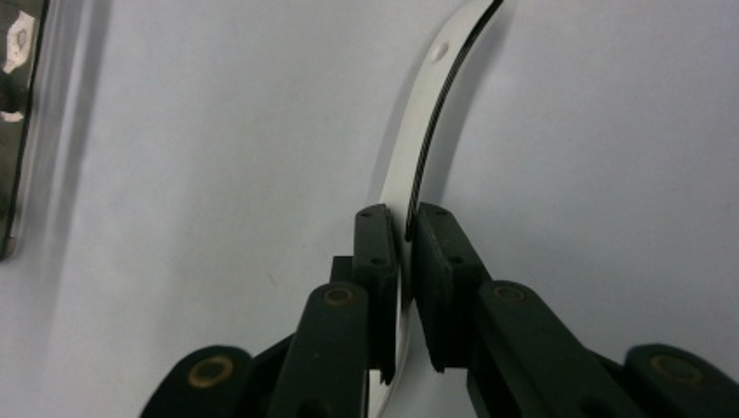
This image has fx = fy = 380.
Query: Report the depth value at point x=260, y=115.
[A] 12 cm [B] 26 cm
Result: [A] 12 cm
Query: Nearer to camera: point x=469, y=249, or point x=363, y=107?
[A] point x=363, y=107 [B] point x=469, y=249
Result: [B] point x=469, y=249
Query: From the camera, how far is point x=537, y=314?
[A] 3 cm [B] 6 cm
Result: [B] 6 cm
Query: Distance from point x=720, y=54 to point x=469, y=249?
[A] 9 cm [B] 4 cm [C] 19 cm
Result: [A] 9 cm
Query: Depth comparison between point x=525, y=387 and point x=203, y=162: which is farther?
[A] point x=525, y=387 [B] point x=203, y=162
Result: [B] point x=203, y=162
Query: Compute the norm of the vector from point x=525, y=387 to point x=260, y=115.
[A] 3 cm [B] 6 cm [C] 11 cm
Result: [C] 11 cm
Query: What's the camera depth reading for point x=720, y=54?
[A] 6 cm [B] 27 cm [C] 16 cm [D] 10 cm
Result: [D] 10 cm
